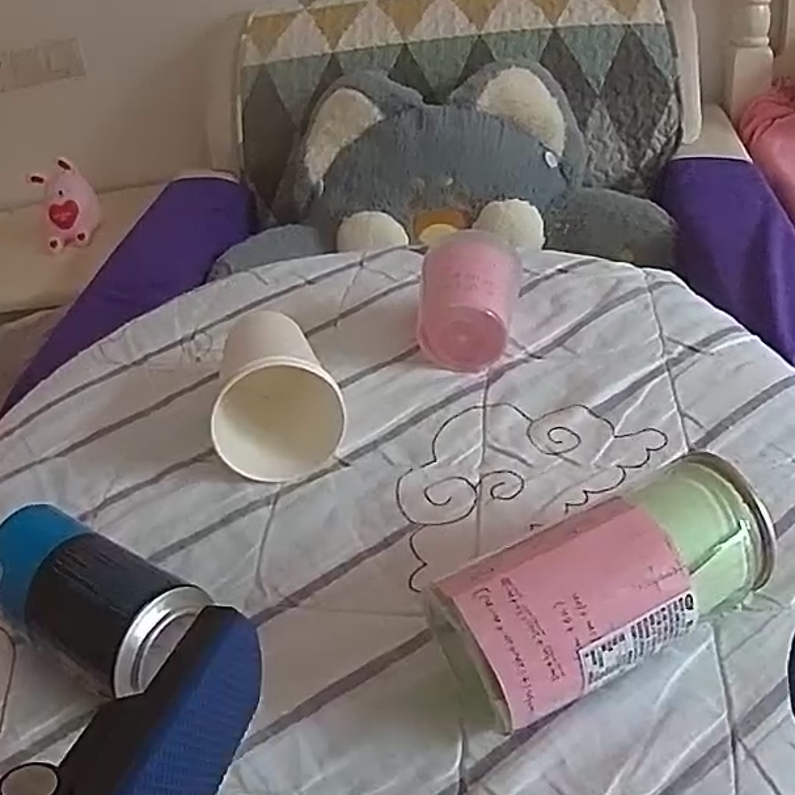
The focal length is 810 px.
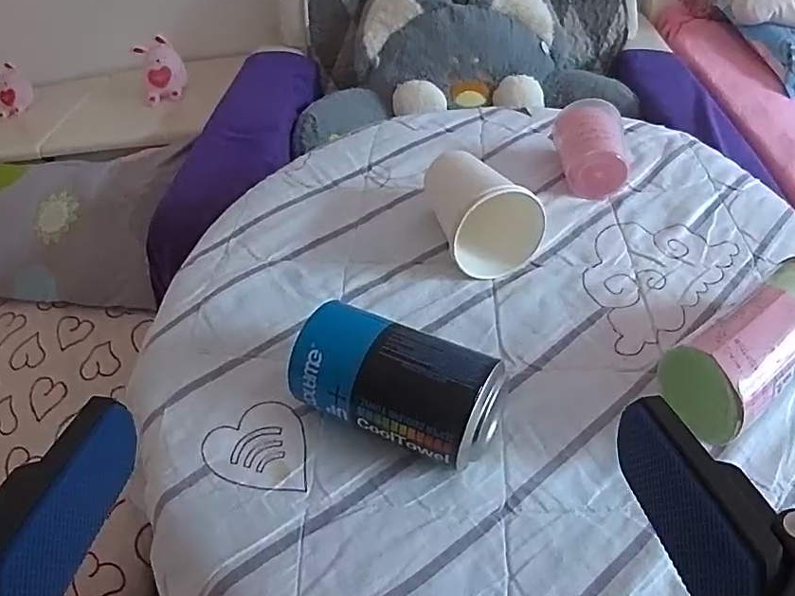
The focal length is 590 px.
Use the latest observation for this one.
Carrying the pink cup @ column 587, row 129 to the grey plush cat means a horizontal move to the left in the frame.
